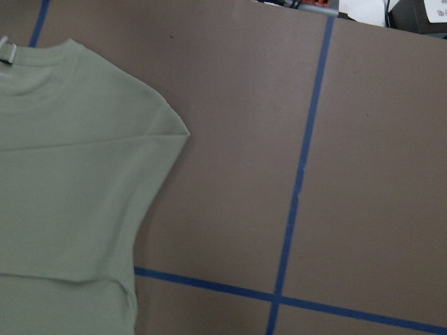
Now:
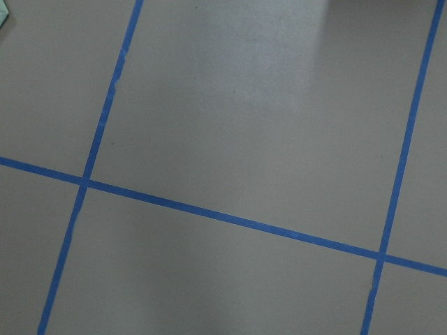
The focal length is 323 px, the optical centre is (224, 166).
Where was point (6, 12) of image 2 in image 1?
[188, 134]
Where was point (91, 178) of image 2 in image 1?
[282, 294]
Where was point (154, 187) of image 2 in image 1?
[346, 300]
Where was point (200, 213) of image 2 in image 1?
[393, 324]
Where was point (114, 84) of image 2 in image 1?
[297, 196]
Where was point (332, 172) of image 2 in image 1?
out of view
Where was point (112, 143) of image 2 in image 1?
[300, 256]
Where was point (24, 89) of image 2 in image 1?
[209, 207]
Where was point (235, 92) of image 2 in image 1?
[414, 197]
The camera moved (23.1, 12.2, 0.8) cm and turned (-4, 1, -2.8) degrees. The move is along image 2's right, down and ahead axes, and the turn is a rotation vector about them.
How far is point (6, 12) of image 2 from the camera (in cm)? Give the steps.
Same point in image 1: (188, 134)
Lens distortion: small
Corrected for the turn = (188, 134) rotated by (4, -1, 2.8) degrees = (184, 109)
Parallax in x = 184 - 6 = 178 px
Pixels from centre = 184 - 224 = -40 px
Depth = (focal length * move right - pixels from centre * move ahead) / parallax = (323 * 23.1 - (-40) * 0.8) / 178 = (7461.3 - (-32)) / 178 = 7493.3 / 178 = 42.1 cm
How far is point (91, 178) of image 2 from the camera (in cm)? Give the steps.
Same point in image 1: (282, 294)
Lens distortion: small
Corrected for the turn = (282, 294) rotated by (4, -1, 2.8) degrees = (269, 271)
Parallax in x = 269 - 91 = 178 px
Pixels from centre = 269 - 224 = 45 px
Depth = (focal length * move right - pixels from centre * move ahead) / parallax = (323 * 23.1 - 45 * 0.8) / 178 = (7461.3 - 36) / 178 = 7425.3 / 178 = 41.7 cm
